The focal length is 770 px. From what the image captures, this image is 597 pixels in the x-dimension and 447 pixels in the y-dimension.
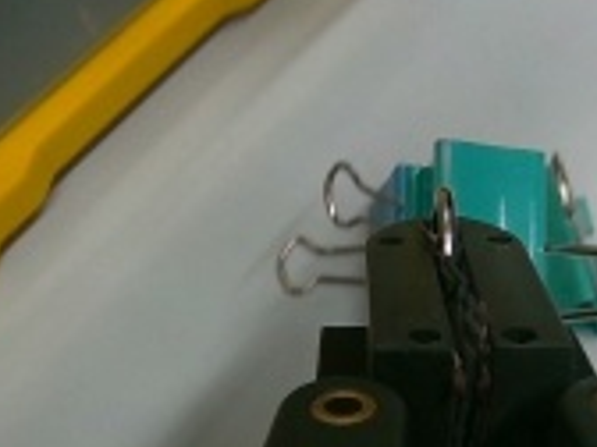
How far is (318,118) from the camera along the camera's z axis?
9.82 inches

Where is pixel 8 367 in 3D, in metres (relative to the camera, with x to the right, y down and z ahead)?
(-0.080, 0.041, 0.221)

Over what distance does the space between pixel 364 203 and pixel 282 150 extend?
32mm

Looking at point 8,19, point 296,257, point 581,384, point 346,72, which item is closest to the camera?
point 581,384

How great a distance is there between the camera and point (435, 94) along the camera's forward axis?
0.25 metres

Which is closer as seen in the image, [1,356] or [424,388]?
[424,388]

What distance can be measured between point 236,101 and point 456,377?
18.7 centimetres

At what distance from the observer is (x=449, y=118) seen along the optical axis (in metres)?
0.24

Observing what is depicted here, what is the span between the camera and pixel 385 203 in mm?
226

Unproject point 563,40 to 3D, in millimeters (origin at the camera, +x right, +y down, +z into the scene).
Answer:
(89, -61, 255)

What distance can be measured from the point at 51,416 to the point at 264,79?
12.3 cm

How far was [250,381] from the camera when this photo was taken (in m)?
0.21

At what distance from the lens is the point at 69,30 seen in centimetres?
22.4

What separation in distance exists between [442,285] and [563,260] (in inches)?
4.09

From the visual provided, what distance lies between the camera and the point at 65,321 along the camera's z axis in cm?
22.6

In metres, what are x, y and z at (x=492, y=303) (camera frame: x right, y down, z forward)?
(0.023, 0.009, 0.088)

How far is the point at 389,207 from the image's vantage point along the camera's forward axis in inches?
8.77

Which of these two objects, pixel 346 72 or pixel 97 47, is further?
pixel 346 72

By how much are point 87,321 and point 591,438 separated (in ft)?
0.59

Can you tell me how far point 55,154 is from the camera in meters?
0.23

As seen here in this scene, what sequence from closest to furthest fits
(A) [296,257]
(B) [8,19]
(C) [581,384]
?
(C) [581,384] < (B) [8,19] < (A) [296,257]
